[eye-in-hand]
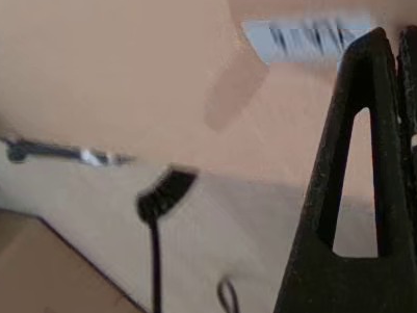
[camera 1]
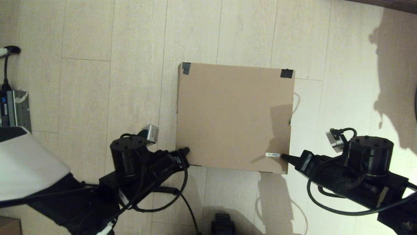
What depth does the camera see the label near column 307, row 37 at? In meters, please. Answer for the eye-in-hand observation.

About 0.143 m

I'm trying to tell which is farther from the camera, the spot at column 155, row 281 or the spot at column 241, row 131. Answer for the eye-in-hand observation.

The spot at column 155, row 281

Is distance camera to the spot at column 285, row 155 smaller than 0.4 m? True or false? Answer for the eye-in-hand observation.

True

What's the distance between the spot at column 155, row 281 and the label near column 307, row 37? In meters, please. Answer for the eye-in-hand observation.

About 0.834 m

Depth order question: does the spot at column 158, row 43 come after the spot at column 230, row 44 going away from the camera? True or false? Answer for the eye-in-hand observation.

True

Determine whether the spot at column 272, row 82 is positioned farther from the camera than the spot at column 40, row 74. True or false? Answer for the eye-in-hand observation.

False

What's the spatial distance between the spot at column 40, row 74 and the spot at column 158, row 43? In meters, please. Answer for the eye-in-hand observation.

About 0.102 m

